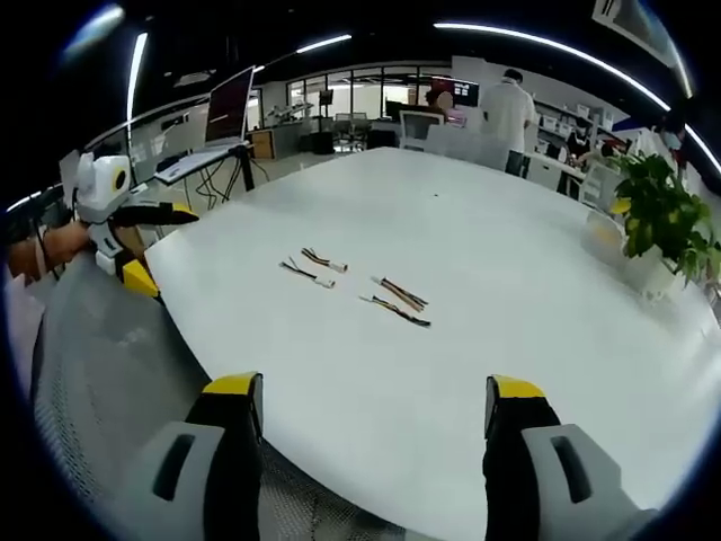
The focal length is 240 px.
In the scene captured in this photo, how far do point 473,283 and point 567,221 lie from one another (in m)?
0.55

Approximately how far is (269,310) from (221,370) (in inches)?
3.86

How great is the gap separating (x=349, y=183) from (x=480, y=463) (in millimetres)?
676

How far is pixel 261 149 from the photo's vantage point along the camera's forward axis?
167.35 inches

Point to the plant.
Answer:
[666, 220]

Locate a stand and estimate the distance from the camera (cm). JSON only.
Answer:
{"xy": [247, 169], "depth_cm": 74.0}

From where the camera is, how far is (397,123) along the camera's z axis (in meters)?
3.87

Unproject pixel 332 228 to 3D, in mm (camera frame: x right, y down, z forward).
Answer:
(-66, -87, 435)

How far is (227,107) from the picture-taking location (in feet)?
1.71

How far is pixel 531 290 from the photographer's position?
0.30 metres

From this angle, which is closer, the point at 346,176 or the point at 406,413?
the point at 406,413

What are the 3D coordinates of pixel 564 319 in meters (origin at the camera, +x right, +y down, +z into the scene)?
(0.285, 0.065, 0.253)

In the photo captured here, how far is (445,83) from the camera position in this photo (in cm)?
236.3

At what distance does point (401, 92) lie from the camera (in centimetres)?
449.6

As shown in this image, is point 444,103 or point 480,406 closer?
point 480,406

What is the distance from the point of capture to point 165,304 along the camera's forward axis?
271 mm

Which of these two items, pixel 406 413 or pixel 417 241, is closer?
pixel 406 413

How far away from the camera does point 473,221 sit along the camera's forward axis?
468 mm

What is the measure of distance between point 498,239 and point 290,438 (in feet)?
1.51
